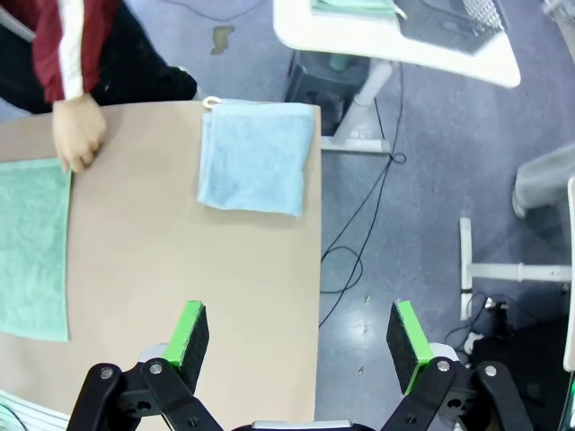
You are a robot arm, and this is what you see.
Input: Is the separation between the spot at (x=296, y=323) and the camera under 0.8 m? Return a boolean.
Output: true
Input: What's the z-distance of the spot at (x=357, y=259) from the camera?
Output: around 1.42 m
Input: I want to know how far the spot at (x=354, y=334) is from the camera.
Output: around 1.38 m
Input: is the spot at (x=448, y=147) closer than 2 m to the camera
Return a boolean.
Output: true
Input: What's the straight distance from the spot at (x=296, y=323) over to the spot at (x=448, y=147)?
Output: around 1.40 m
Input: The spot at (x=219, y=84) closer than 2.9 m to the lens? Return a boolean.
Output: true
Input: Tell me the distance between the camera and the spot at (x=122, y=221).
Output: around 0.50 m
